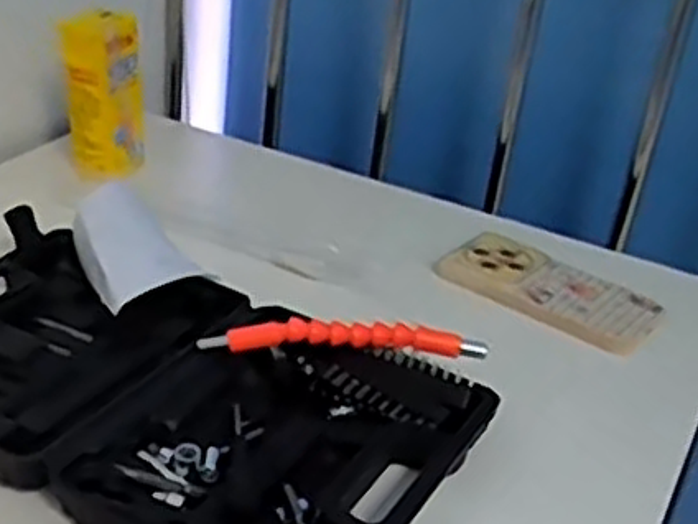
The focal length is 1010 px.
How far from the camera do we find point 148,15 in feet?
3.51

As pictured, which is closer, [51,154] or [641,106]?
[51,154]

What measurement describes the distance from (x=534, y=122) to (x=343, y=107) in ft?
0.63

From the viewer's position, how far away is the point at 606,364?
73.6 cm

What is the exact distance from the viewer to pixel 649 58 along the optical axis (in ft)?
3.03

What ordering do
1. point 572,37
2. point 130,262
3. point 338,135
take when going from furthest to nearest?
point 338,135, point 572,37, point 130,262

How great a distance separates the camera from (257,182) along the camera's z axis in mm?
1019

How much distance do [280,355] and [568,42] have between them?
1.546ft

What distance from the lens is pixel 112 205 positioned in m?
0.68

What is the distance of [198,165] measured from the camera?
1.07 metres

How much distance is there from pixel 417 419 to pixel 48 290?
0.874 feet

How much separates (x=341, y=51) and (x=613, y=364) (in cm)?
45.4

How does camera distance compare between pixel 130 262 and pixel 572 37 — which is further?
pixel 572 37

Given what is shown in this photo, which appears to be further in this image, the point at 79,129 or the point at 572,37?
the point at 572,37

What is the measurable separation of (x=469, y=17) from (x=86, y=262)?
1.480 feet

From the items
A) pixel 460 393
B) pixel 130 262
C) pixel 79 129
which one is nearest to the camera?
pixel 460 393

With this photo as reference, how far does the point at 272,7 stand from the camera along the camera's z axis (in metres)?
1.06

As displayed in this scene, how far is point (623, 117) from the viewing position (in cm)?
96.8

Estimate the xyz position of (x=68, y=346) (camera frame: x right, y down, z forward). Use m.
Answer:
(-0.176, 0.053, 0.623)

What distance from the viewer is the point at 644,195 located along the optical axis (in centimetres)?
103.9

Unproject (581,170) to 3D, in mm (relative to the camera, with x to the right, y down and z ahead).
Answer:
(226, -88, 1004)

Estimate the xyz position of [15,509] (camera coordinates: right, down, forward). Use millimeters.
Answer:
(-172, 128, 508)

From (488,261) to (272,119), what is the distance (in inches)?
14.71
